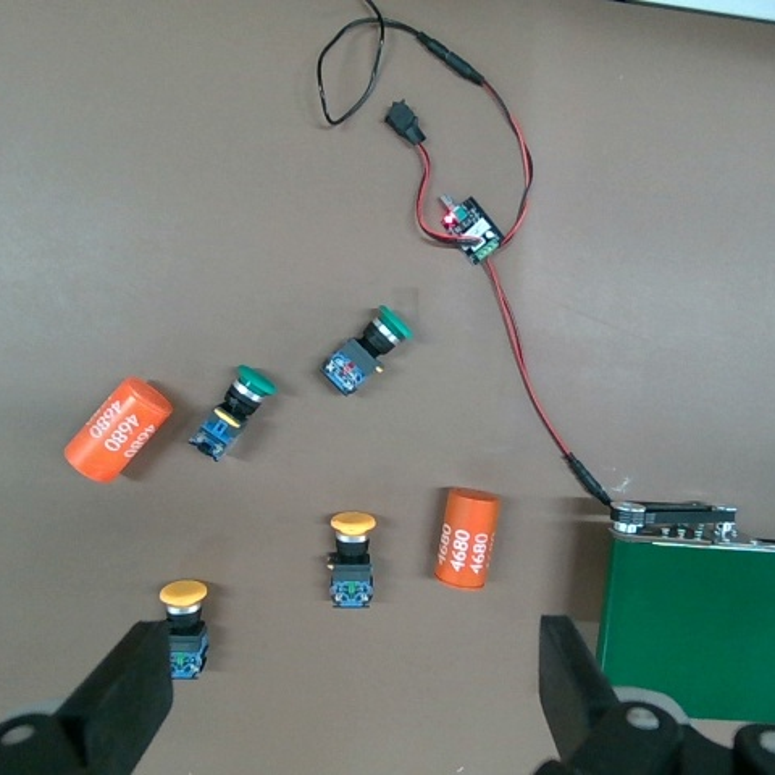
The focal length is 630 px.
How far must the arm move sideways so the gripper is aligned with the printed orange cylinder at (x=120, y=428)? [metres] Roughly is fine.
0.22 left

How far must the arm move sideways so the gripper is aligned with the yellow-capped button at (x=349, y=523)? [metres] Roughly is fine.
0.03 left

What distance along the pointing axis separates the jaws from the printed orange cylinder at (x=120, y=428)? [metres] Roughly is fine. Digits only.
0.34

How far to go forward till I'm level with the yellow-capped button at (x=349, y=523)? [metres] Roughly is fine. Digits only.
0.37

